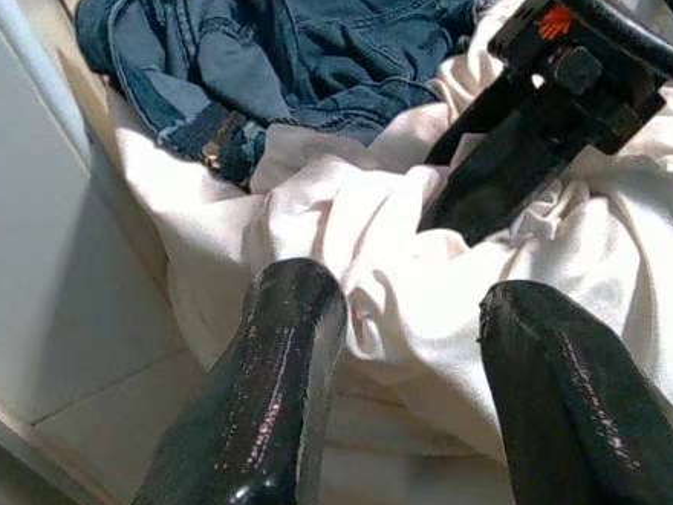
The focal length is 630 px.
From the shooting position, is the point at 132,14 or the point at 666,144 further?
the point at 132,14

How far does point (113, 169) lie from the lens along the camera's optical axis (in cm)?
32.7

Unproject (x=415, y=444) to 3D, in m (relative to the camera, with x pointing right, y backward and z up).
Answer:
(0.032, -0.248, -0.077)

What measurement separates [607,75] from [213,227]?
0.523 feet

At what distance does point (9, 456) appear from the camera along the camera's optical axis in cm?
40.7

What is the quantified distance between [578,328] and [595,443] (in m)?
0.019

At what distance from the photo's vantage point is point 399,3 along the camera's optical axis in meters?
0.436

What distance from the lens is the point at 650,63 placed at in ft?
0.482

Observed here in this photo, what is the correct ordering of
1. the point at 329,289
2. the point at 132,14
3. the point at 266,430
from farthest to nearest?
the point at 132,14
the point at 329,289
the point at 266,430

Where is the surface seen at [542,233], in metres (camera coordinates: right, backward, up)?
(0.071, -0.212, 0.006)

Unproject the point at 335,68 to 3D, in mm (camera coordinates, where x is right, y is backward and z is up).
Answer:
(0, -382, 114)

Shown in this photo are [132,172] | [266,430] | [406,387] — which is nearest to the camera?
[266,430]

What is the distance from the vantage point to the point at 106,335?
0.384 meters

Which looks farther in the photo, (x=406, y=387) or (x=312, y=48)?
(x=312, y=48)

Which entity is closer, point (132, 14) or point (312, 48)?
point (132, 14)

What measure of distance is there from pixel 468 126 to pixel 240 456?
0.694 ft

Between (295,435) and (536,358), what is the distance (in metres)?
0.033

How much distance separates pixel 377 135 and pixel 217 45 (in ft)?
0.405

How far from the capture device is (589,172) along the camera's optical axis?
23.5cm

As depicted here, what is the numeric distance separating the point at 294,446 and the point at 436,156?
8.17 inches

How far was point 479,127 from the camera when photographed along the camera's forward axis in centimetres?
24.6

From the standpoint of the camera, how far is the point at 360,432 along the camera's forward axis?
256 millimetres

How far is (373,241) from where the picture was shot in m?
0.209
